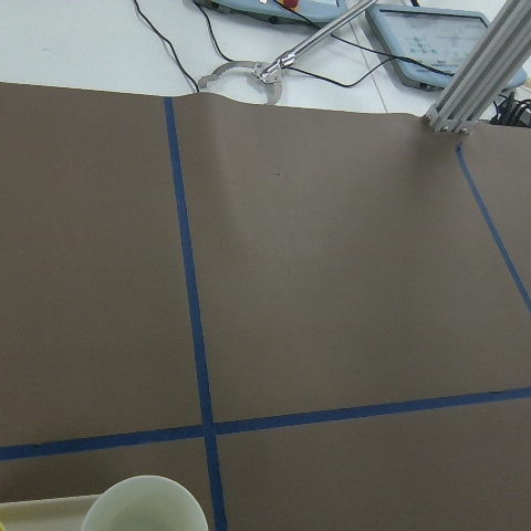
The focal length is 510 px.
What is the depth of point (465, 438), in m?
0.492
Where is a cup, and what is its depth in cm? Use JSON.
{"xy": [142, 502], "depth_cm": 37.1}
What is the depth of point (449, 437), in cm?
48.8
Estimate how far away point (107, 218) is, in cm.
51.2
